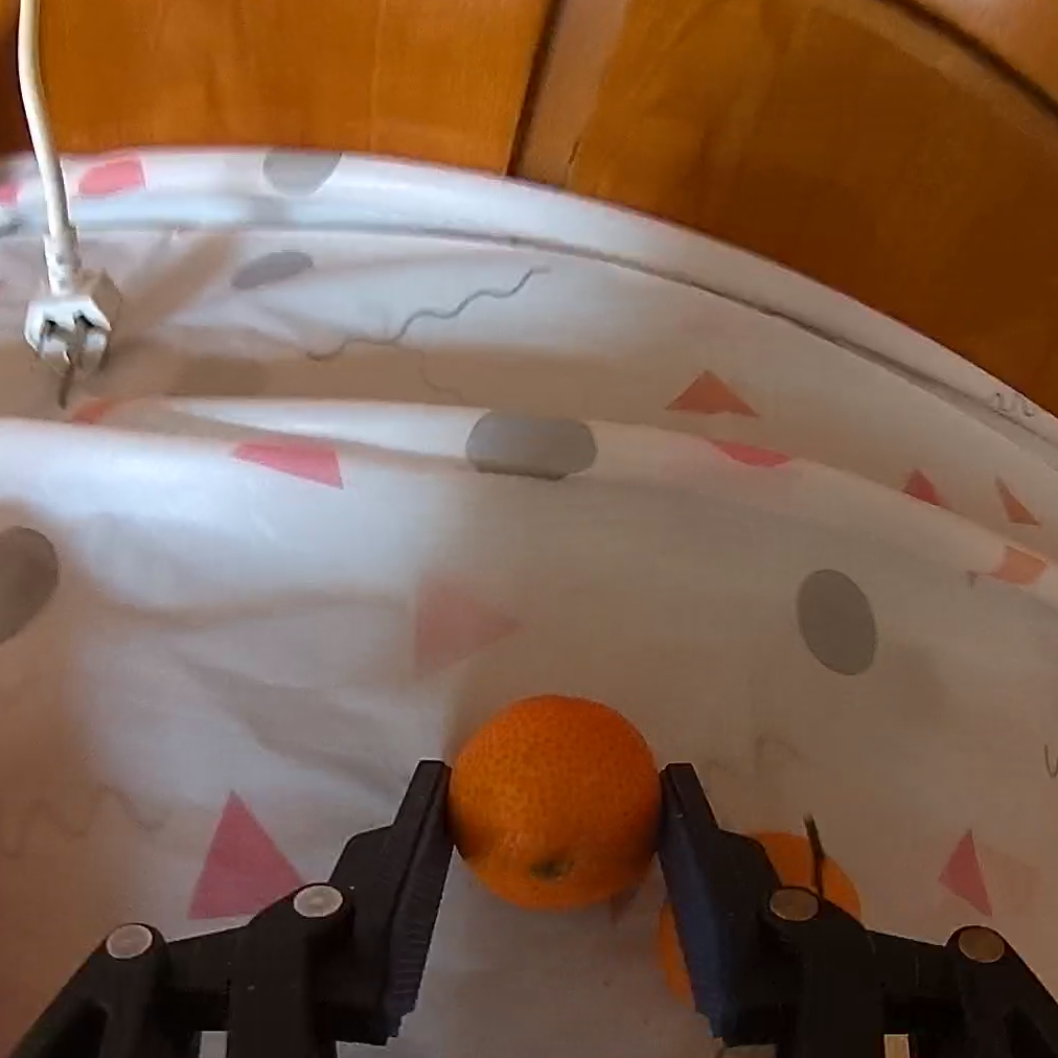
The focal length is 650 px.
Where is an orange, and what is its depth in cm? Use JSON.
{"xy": [554, 800], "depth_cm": 9.7}
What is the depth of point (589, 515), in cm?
15.1
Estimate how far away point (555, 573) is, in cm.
14.9
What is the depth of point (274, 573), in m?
0.131
